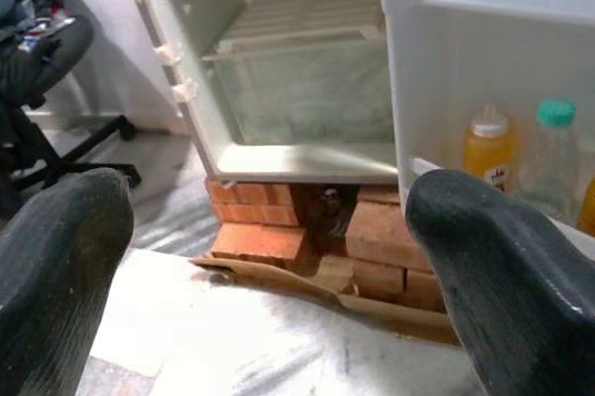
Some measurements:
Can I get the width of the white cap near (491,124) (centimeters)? 3.3 cm
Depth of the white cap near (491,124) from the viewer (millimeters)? 475 mm
